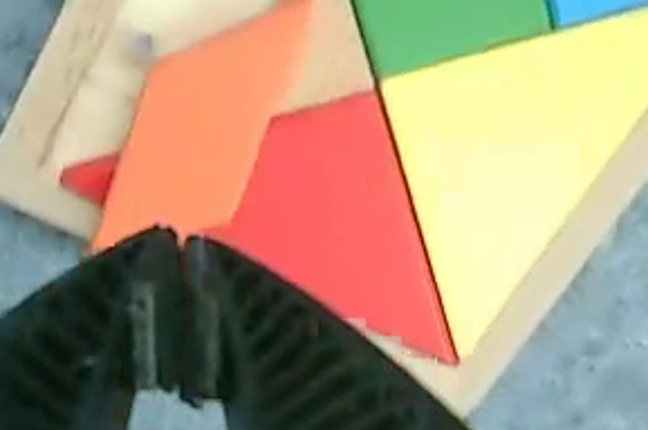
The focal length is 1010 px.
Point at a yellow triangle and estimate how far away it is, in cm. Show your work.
Pixel: (525, 146)
Edge pixels: (444, 62), (597, 173)
Span in the image = sqrt((597 - 444)**2 + (173 - 62)**2) = 189 px
Actual span ~ 4.0 cm
Distance from the camera = focal length * actual span / span in the image = 1010 * 4.0 / 189 = 21.4 cm
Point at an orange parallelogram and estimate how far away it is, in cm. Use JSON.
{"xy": [205, 117], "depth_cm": 20.4}
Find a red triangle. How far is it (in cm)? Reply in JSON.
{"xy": [324, 204], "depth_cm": 20.9}
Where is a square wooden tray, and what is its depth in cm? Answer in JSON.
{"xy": [77, 66], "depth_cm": 20.2}
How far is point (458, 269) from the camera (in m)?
0.214
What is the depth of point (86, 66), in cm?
20.3
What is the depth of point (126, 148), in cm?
20.8
